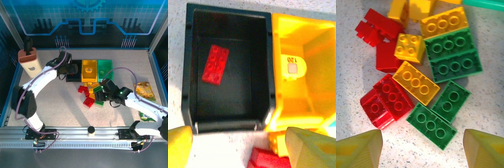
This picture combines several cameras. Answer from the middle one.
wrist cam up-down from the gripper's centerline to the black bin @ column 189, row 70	12 mm up.
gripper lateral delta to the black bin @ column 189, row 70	60 mm left.
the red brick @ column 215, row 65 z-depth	227 mm.
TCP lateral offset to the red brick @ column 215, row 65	39 mm left.
